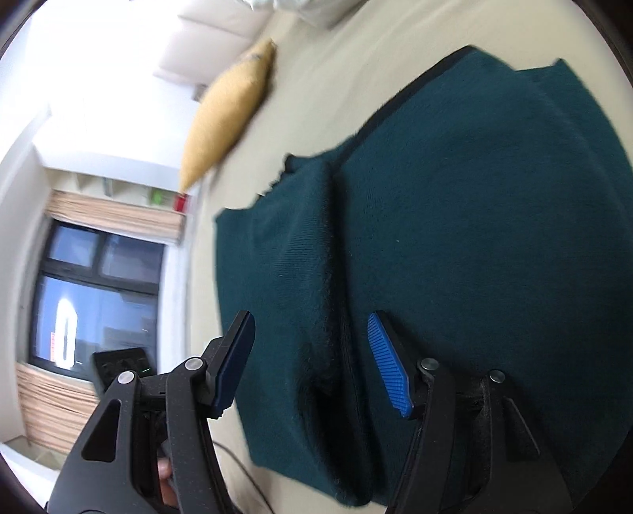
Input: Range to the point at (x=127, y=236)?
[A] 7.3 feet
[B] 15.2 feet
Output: A
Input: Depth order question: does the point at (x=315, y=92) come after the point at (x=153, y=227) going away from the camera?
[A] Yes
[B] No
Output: B
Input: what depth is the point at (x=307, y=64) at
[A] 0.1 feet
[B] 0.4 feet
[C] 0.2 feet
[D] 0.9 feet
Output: D
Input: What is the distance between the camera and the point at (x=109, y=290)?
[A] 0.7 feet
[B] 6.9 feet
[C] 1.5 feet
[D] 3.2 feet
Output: B
